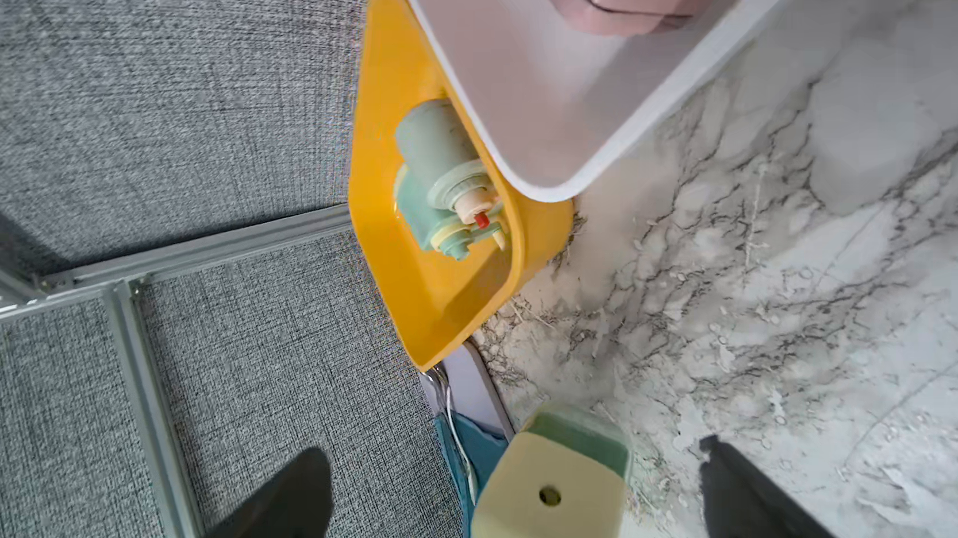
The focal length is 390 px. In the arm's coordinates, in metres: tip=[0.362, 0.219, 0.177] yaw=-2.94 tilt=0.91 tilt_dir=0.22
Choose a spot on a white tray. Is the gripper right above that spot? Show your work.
White tray: pixel (564, 95)
Where the gripper would land: (794, 261)
Offset right in the picture ≈ -0.145 m
Offset up in the picture ≈ 0.058 m
Picture right, in the arm's axes = (cos(yaw), sin(yaw)) = (cos(-2.94), sin(-2.94)) = (-0.980, -0.200)
Picture up, in the arm's axes = (-sin(yaw), cos(yaw)) = (0.200, -0.980)
Move = offset right * picture right + offset up * picture up = -0.145 * (-0.980, -0.200) + 0.058 * (0.200, -0.980) = (0.154, -0.028) m
Goal = tip + move = (0.362, 0.219) + (0.154, -0.028) = (0.516, 0.191) m
Length of the move = sqrt(0.154^2 + (-0.028)^2) = 0.157 m
Lined up (within 0.02 m)? 0.157 >= 0.02, so no
